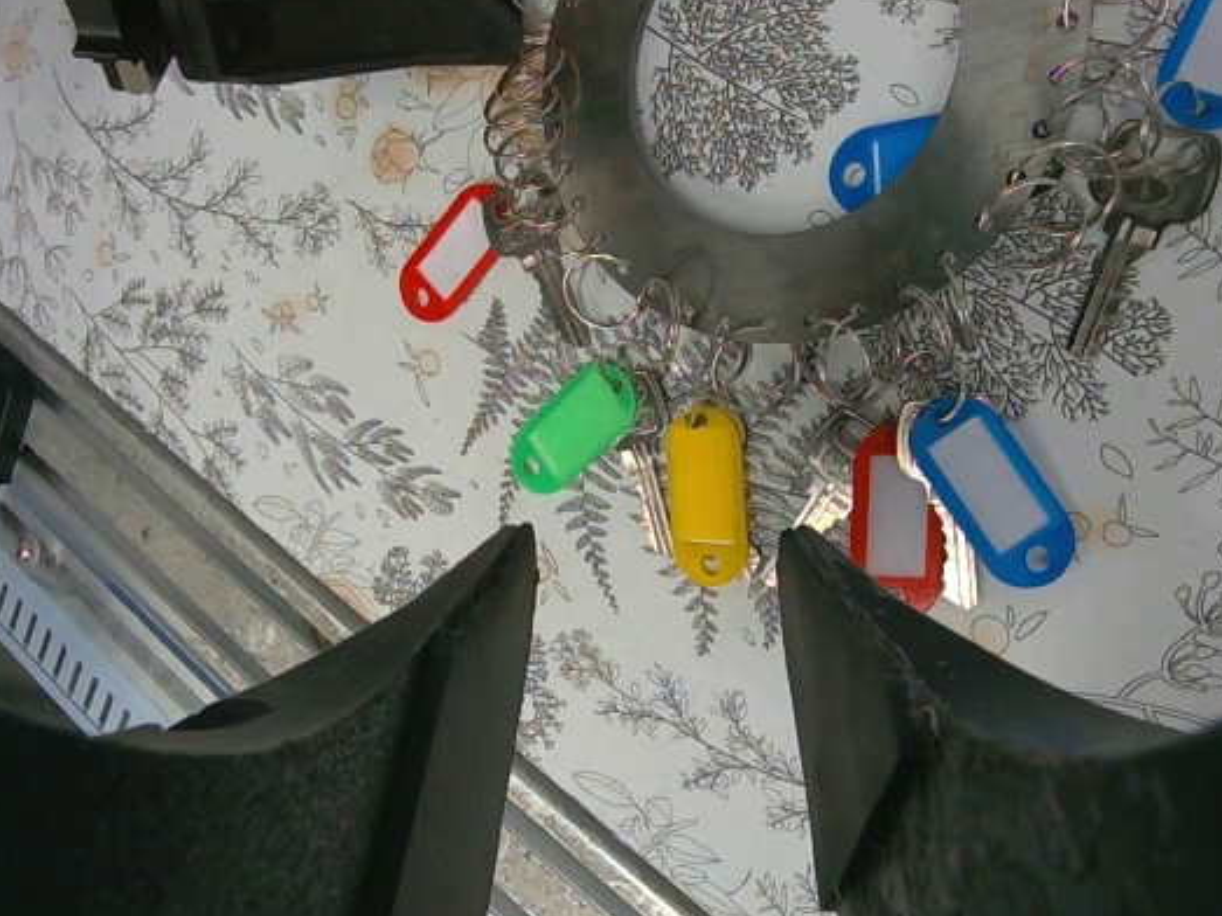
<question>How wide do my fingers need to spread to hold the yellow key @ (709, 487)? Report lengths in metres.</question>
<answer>I'd estimate 0.020 metres.</answer>
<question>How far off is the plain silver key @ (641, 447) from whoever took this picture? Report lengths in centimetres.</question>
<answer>It's 25.7 centimetres away.</answer>
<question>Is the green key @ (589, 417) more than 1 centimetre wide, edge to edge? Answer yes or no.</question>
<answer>Yes</answer>
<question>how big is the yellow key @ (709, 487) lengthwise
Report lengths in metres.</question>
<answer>Approximately 0.049 metres.</answer>
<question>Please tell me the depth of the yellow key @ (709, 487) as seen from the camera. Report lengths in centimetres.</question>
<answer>I'd estimate 24.4 centimetres.</answer>
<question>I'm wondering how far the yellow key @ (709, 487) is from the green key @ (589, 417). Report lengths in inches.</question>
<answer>Looks like 1.6 inches.</answer>
